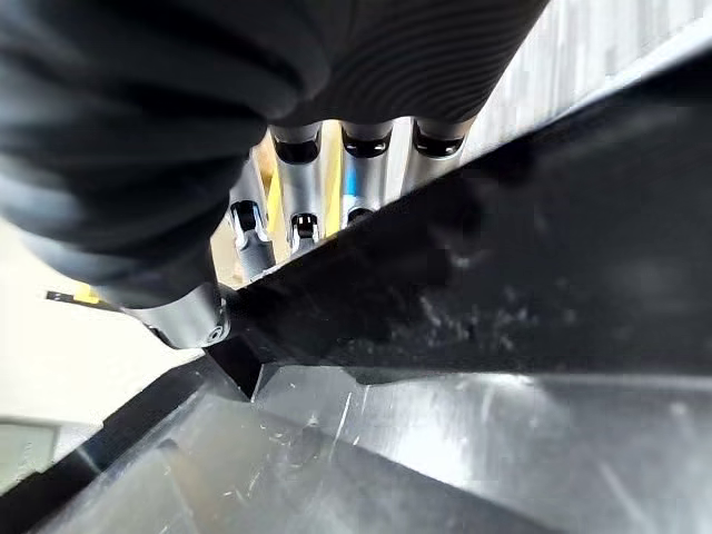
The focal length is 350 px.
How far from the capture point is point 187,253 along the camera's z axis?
78mm

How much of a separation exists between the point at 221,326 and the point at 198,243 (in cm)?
4.8

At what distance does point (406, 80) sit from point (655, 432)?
0.278 feet

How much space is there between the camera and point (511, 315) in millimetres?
79

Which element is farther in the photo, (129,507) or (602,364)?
(129,507)

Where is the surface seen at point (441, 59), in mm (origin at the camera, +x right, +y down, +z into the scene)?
(20, -44, 69)

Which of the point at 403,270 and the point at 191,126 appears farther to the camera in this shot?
the point at 403,270

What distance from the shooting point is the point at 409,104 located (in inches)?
3.24

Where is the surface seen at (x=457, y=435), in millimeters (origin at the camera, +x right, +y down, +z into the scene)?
(30, 39, 90)

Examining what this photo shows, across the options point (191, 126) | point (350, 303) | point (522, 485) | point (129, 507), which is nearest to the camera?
point (191, 126)

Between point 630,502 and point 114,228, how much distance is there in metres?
0.102

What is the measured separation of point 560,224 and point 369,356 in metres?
0.074

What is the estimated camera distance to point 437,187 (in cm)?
7.0

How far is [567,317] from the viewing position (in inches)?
2.84

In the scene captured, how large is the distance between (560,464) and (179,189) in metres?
0.093

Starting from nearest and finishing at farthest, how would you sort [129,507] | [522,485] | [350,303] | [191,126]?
[191,126], [522,485], [350,303], [129,507]

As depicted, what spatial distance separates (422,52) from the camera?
67mm

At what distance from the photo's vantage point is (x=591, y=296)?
0.220ft

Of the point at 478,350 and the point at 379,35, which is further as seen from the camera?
the point at 478,350

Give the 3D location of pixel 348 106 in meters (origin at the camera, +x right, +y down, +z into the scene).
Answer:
(0.002, -0.041, 0.082)

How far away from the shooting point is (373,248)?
88mm

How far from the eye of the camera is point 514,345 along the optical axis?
84 mm

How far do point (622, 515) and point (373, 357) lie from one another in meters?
0.071
